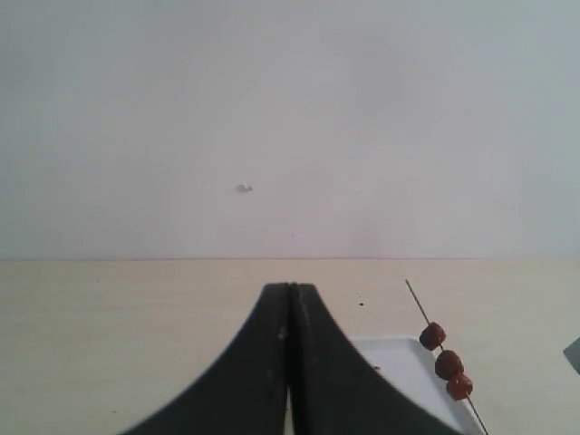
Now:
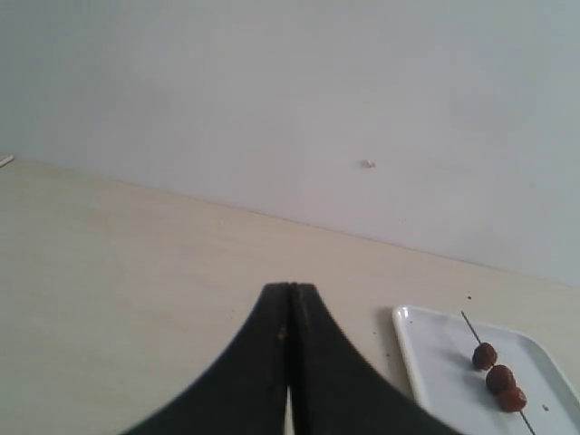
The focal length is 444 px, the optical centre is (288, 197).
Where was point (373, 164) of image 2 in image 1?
[250, 187]
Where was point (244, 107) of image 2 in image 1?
[90, 157]
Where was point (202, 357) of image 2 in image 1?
out of view
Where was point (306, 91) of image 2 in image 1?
[160, 130]
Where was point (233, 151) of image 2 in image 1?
[90, 204]
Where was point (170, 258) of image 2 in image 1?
[32, 360]
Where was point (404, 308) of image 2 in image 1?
hidden
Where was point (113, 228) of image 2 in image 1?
out of view
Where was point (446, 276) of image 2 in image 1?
[338, 285]
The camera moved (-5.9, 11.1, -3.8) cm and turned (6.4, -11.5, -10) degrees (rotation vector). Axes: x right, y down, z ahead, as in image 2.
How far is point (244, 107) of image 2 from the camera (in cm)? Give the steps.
Same point in image 1: (90, 157)
Lens distortion: small
Without the rotation = (90, 157) rotated by (-6.4, 11.5, 10) degrees = (195, 184)
Shift in y = 184 − 107 = 77 px
Pixels from centre = 184 − 197 = -13 px
Depth = (focal length × move down − pixels from centre × move ahead) / shift = (444 × 11.1 − (-13) × (-3.8)) / 77 = (4928.4 − 49.4) / 77 = 4879 / 77 = 63.4 cm
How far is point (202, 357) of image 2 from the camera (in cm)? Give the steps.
Same point in image 1: out of view, so can't triangulate
Estimated depth ≈ 40.8 cm
